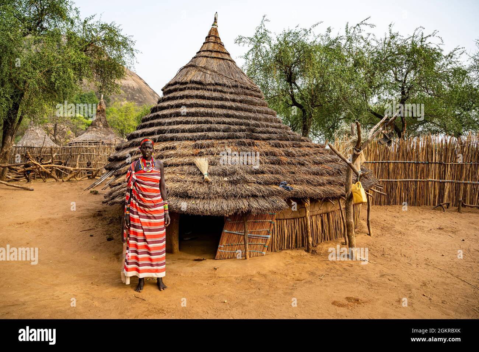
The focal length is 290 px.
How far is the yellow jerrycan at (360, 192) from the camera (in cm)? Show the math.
Edges: (357, 181), (360, 203)
True span: about 38.0 cm
Apparent span = sqrt((360 - 357)^2 + (203 - 181)^2) = 22 px
Distance = focal length * true span / apparent span = 290 * 38.0 / 22 = 500.9 cm
